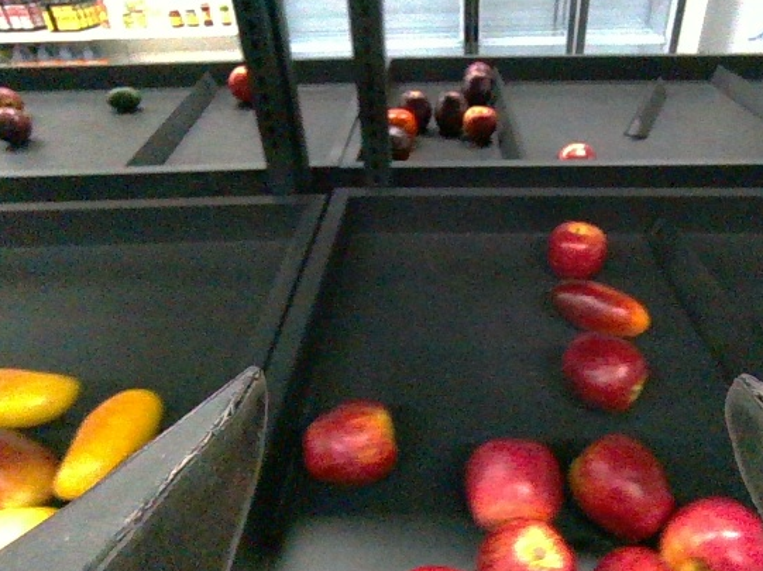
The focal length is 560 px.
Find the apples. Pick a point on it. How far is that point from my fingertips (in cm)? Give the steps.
Where the fingertips would meet: at (494, 392), depth ≈ 10.0 cm
Apples: at (512, 481), depth ≈ 48.3 cm
Forward = object depth - fingertip depth = 48.3 - 10.0 = 38.3 cm
Right of the fingertips ≈ 4.6 cm
Down from the fingertips ≈ 16.3 cm
Straight-line distance = sqrt(forward^2 + right^2 + down^2) = sqrt(38.3^2 + 4.6^2 + 16.3^2) = 41.9 cm
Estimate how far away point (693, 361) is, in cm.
67.9
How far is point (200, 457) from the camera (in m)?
0.077
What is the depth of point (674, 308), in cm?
77.2
